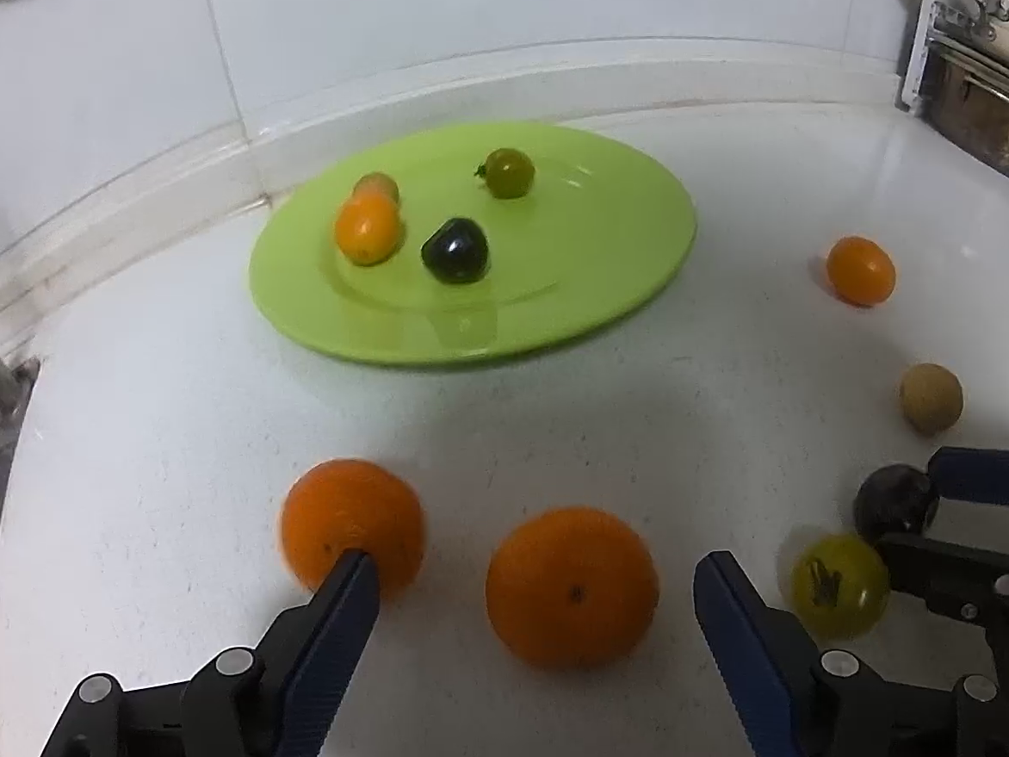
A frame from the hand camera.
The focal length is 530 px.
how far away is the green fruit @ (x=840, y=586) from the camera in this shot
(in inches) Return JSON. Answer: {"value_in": 4.5}
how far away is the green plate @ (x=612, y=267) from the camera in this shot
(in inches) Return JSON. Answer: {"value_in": 8.4}
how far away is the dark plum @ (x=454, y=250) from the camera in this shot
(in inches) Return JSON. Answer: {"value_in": 8.1}
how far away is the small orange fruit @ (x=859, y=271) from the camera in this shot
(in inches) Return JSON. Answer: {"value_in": 7.9}
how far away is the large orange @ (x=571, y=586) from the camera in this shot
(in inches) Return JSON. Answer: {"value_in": 4.4}
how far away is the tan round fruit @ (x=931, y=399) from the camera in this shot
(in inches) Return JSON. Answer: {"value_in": 6.2}
